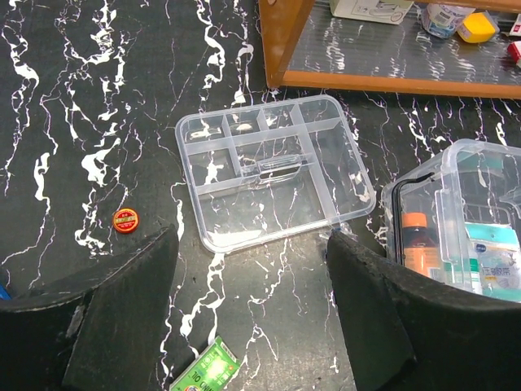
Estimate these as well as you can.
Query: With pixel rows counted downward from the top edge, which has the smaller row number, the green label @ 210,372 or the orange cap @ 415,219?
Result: The orange cap.
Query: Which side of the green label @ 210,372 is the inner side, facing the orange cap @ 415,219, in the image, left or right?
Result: Right.
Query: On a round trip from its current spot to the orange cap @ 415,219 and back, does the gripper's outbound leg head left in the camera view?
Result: No.
